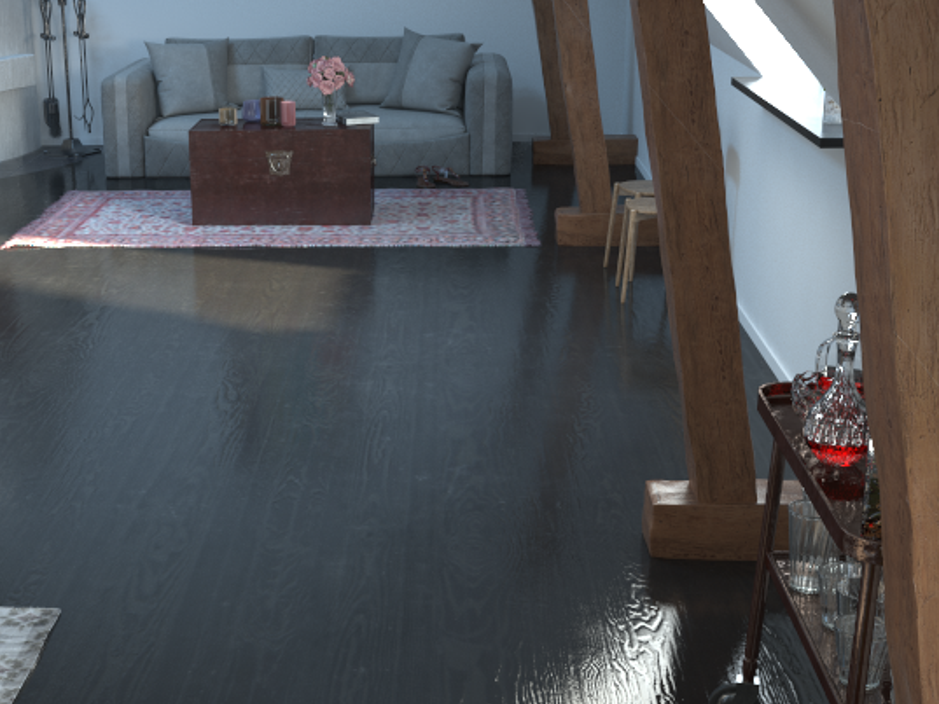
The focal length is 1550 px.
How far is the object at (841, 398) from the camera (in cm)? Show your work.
Edge pixels: (841, 295), (855, 466)
True span ≈ 28.1 cm
Span in pixels = √((855 − 841)² + (466 − 295)²) = 172 px
Depth = focal length × true span ÷ span in pixels = 1550 × 28.1 ÷ 172 = 253.2 cm
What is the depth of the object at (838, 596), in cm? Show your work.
Edge pixels: (840, 555), (833, 628)
True span ≈ 12.7 cm
Span in pixels = √((840 − 833)² + (628 − 555)²) = 73 px
Depth = focal length × true span ÷ span in pixels = 1550 × 12.7 ÷ 73 = 269.7 cm
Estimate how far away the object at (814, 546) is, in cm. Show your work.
Edge pixels: (805, 497), (805, 595)
True span ≈ 17.9 cm
Span in pixels = 595 − 497 = 98 px
Depth = focal length × true span ÷ span in pixels = 1550 × 17.9 ÷ 98 = 283.1 cm
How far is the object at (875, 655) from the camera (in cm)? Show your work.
Edge pixels: (876, 613), (876, 686)
True span ≈ 11.6 cm
Span in pixels = 686 − 613 = 73 px
Depth = focal length × true span ÷ span in pixels = 1550 × 11.6 ÷ 73 = 246.3 cm
